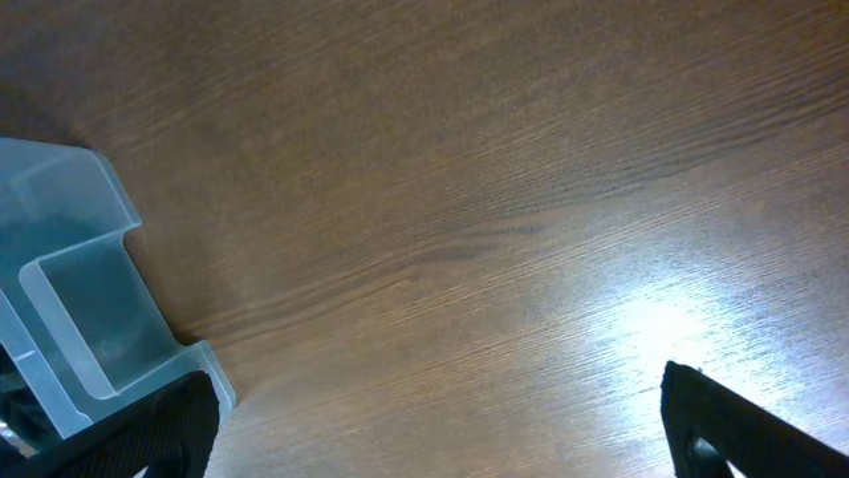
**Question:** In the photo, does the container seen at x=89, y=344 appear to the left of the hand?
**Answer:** Yes

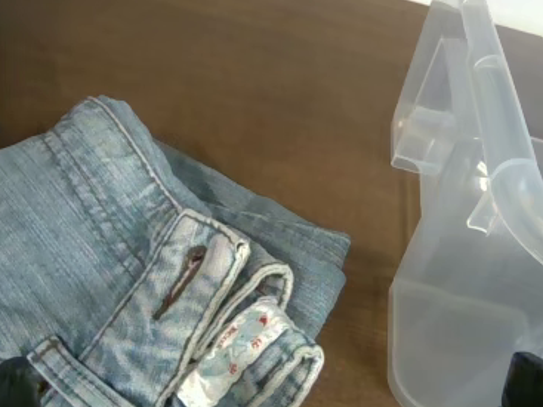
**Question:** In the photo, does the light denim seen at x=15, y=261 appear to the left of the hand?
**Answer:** Yes

